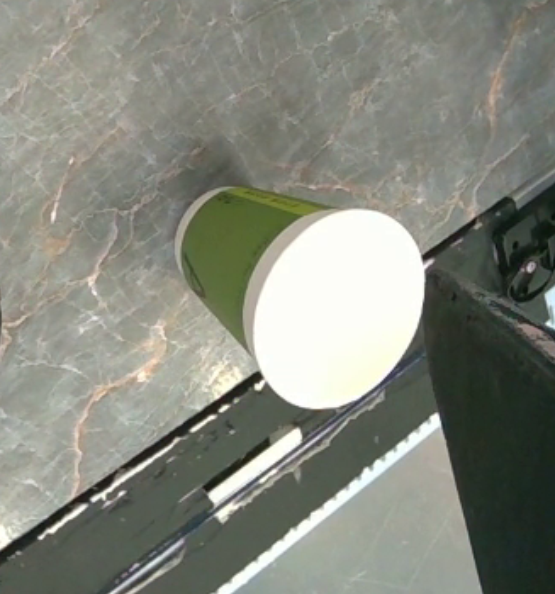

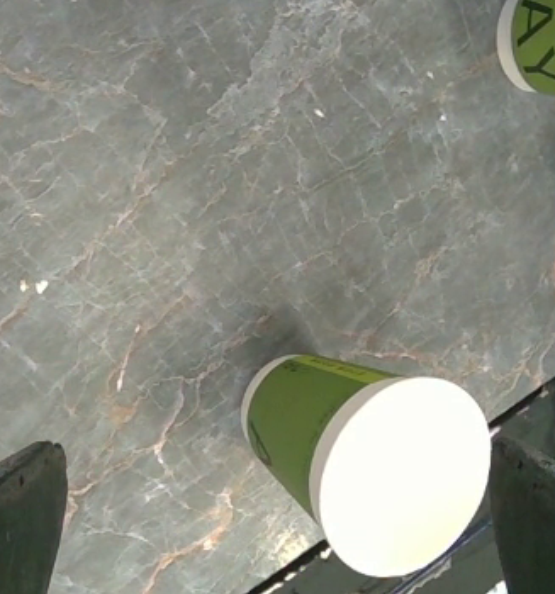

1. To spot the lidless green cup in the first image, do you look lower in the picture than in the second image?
No
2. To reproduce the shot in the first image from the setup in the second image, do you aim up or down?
Down
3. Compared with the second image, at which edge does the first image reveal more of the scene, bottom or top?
Bottom
